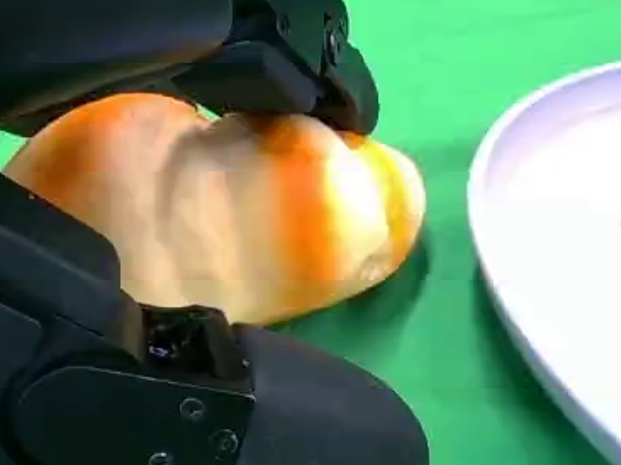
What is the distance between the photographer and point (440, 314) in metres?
0.166

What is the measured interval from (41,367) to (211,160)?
0.064 metres

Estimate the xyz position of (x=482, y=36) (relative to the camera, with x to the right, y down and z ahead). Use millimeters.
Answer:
(77, -88, 308)

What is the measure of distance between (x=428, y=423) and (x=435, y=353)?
0.019 m

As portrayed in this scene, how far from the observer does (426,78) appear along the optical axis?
275 mm

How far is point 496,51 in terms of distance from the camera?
29.4cm

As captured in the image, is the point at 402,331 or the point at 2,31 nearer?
the point at 2,31

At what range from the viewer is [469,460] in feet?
0.438

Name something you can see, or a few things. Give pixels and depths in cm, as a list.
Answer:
- bread (236, 207): 13.2 cm

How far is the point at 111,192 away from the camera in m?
0.125

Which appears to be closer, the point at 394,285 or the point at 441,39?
the point at 394,285

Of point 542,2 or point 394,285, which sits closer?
point 394,285

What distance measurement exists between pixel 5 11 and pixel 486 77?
239mm

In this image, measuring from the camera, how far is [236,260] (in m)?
0.133

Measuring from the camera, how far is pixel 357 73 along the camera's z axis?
14.6cm

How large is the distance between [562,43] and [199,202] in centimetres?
22.6

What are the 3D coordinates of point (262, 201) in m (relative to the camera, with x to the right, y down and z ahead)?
(-0.010, -0.006, 0.132)

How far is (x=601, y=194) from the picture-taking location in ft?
0.640
